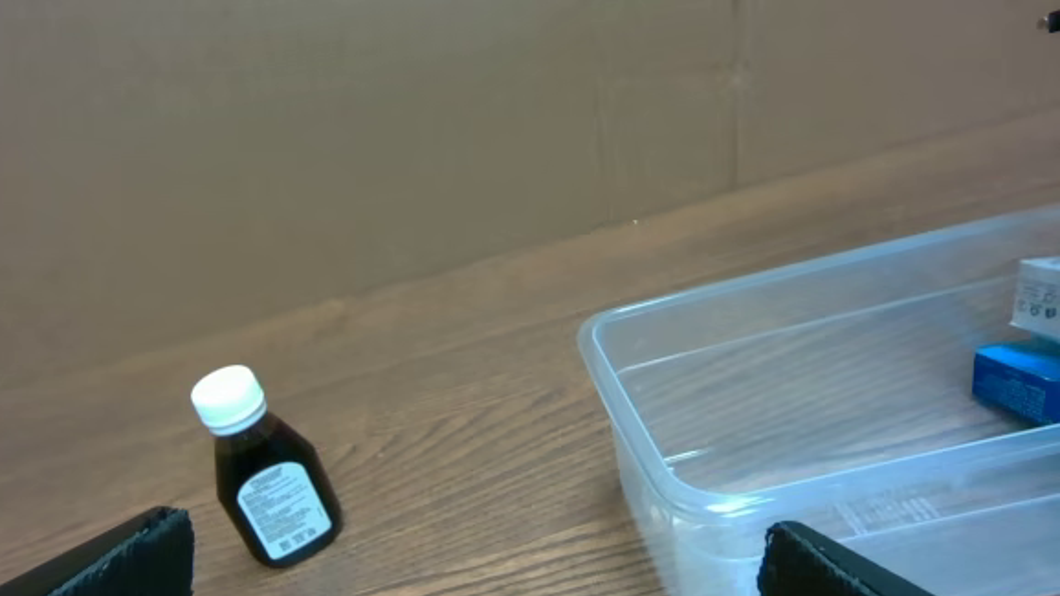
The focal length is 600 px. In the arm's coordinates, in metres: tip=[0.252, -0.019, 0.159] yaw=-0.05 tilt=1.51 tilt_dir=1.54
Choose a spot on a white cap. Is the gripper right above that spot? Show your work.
White cap: pixel (228, 398)
Spot straight below the gripper: below the picture
Offset right in the picture: about -0.130 m
Offset up in the picture: about 0.156 m
Picture right, in the arm's axes = (cos(yaw), sin(yaw)) = (cos(-0.05), sin(-0.05)) = (0.999, -0.050)
Picture up, in the arm's axes = (-sin(yaw), cos(yaw)) = (0.050, 0.999)
Move = offset right * picture right + offset up * picture up = -0.130 * (0.999, -0.050) + 0.156 * (0.050, 0.999) = (-0.122, 0.162) m
Target = tip + move = (0.252, -0.019) + (-0.122, 0.162) = (0.130, 0.143) m
Length of the move = sqrt((-0.122)^2 + 0.162^2) = 0.203 m
Lined up (within 0.02 m)? 0.203 >= 0.02, so no
